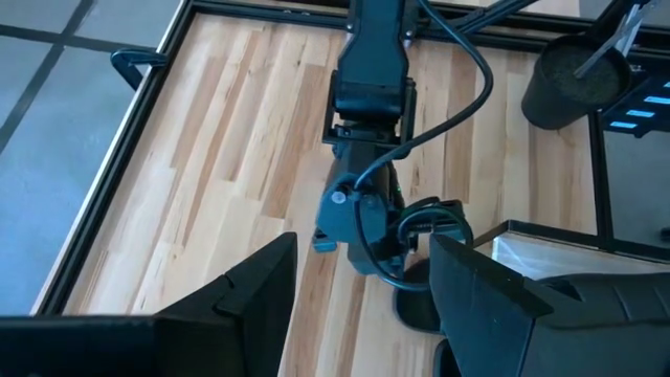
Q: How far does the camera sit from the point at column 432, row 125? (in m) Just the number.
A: 0.556
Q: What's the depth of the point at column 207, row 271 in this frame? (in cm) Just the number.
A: 48.3
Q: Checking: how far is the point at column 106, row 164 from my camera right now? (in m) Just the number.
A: 0.535
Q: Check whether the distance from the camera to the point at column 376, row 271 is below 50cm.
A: yes
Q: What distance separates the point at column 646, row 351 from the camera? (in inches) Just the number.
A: 1.6
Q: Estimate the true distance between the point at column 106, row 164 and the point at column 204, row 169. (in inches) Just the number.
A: 6.1
